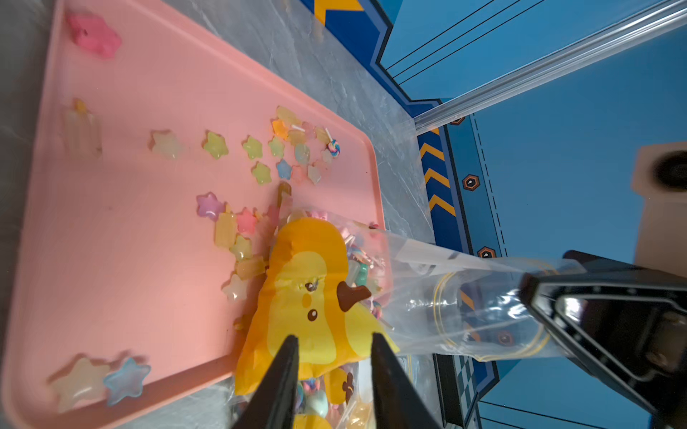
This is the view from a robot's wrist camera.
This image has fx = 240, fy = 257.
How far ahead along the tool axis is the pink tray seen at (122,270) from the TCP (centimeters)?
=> About 5.4cm, forward only.
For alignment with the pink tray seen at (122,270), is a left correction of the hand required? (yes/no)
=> yes
